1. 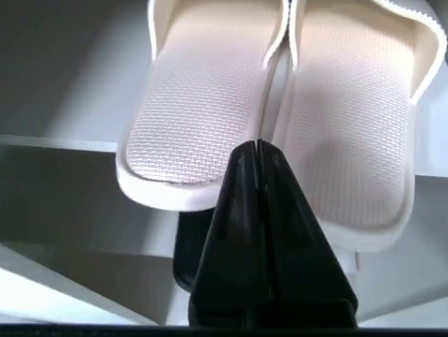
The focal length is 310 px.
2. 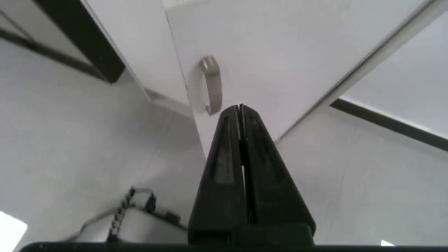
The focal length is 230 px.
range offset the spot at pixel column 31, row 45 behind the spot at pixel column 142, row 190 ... 16.7 centimeters
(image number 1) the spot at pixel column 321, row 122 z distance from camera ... 17.7 centimeters
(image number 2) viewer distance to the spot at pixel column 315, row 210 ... 81.5 centimeters
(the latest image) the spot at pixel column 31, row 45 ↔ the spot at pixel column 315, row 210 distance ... 140.1 centimeters
